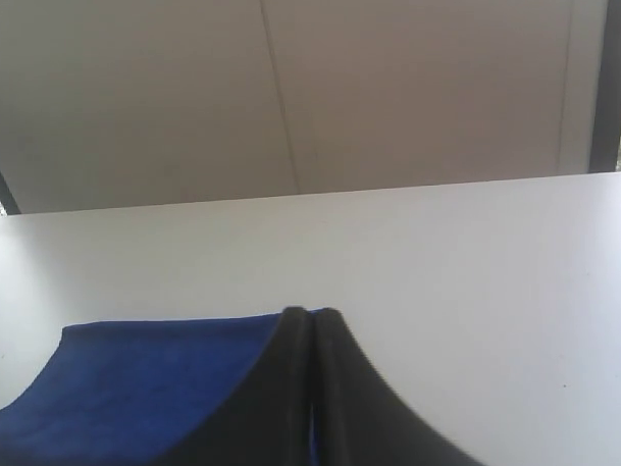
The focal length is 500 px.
Prompt: Work out whether the spot at (220, 452) or the spot at (89, 340) is the more distant one. Reply in plain English.
Response: Of the two, the spot at (220, 452) and the spot at (89, 340), the farther is the spot at (89, 340).

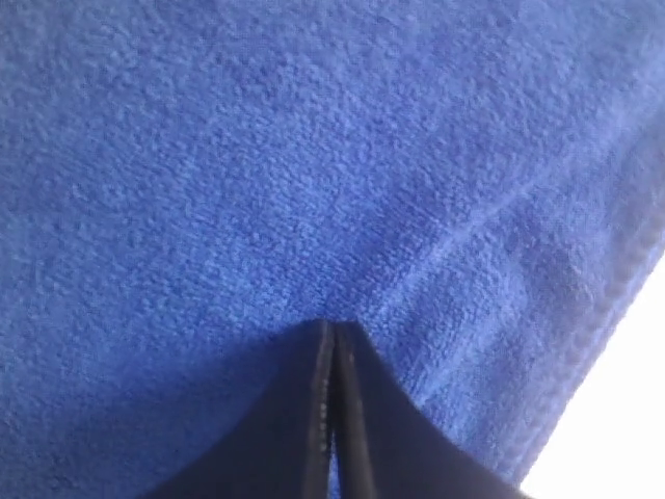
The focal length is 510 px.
Prompt: Work out whether the spot at (79, 355) or the spot at (663, 396) is the more distant one. Reply in plain English.
Response: Of the two, the spot at (79, 355) and the spot at (663, 396), the farther is the spot at (663, 396).

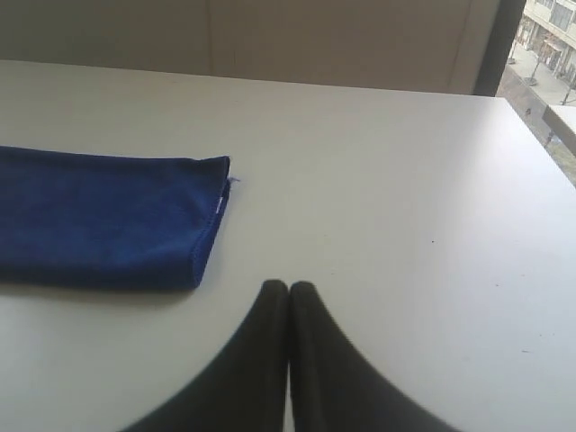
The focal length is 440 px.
Prompt: Work out whether the spot at (18, 336) or the spot at (159, 179) is the more distant one. Reply in plain English.
Response: Of the two, the spot at (18, 336) and the spot at (159, 179), the farther is the spot at (159, 179).

